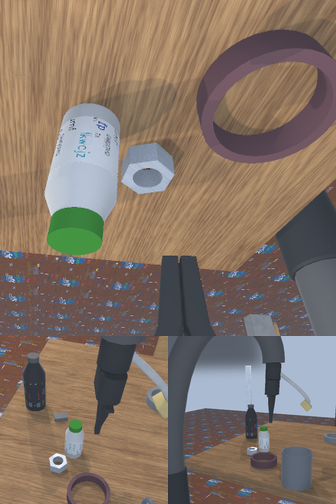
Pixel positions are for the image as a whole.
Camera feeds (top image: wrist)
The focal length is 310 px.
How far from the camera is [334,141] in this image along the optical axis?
0.866 feet

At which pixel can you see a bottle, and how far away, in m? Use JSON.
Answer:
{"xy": [83, 179], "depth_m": 0.169}

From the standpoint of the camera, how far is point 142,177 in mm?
264

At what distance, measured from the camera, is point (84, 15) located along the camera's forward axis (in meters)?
0.172

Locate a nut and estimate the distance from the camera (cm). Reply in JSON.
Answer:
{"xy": [147, 177], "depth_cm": 26.6}

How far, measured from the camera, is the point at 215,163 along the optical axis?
0.893 ft

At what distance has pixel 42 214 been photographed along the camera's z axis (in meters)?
0.310

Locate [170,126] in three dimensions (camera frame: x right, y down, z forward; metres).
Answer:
(0.001, -0.032, 0.237)

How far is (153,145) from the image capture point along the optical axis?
0.809 ft

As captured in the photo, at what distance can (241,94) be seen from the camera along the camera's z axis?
221 mm

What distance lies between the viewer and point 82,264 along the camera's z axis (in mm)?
1968
